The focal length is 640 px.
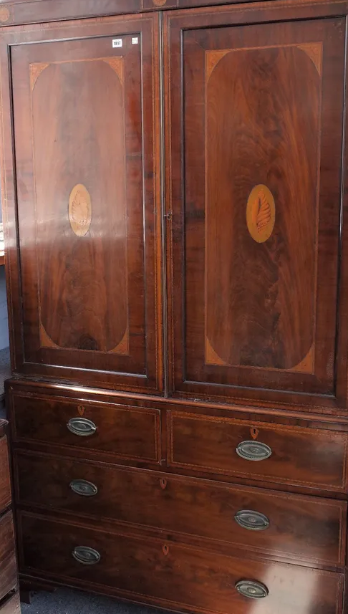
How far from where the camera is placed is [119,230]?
198 cm

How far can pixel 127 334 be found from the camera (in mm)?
2028

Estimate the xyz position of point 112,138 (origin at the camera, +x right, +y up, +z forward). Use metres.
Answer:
(-0.19, 0.51, 1.94)

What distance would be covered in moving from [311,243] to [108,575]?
52.1 inches

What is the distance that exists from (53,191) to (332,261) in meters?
0.91

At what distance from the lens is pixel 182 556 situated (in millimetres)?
2056

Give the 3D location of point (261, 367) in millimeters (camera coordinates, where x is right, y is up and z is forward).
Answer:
(259, -180, 1874)

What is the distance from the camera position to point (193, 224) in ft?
6.19

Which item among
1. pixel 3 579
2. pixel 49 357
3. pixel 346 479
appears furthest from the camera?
pixel 49 357

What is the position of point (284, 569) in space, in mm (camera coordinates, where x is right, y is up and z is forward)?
(334, -792, 1913)

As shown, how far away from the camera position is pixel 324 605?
1.88 m

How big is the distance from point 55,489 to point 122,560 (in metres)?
0.33

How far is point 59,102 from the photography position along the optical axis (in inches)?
78.4

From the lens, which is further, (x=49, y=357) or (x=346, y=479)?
(x=49, y=357)

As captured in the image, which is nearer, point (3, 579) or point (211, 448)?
point (3, 579)

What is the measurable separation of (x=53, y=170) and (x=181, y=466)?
3.36 feet

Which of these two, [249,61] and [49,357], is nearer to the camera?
[249,61]

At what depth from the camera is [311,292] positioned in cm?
179

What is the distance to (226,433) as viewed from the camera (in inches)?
76.1

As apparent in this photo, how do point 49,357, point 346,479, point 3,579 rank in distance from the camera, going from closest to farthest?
point 3,579
point 346,479
point 49,357

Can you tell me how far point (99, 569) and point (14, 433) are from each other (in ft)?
1.82

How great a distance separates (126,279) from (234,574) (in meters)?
0.99

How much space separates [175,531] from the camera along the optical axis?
2.05 m
